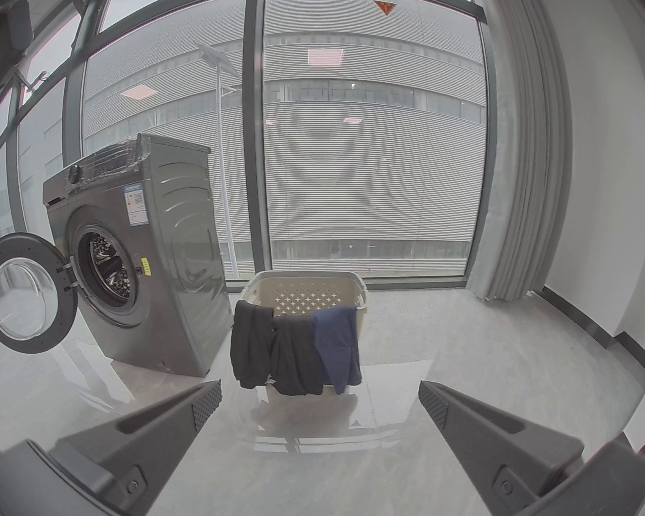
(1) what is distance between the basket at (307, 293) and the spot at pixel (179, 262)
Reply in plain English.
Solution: Looks like 0.466 meters.
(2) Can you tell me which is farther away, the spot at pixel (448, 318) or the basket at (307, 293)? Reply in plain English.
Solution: The spot at pixel (448, 318) is further.
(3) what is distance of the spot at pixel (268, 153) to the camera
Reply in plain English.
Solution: 1.132 meters, roughly.
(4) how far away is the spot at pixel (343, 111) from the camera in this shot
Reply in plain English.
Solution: About 1.072 meters from the camera.
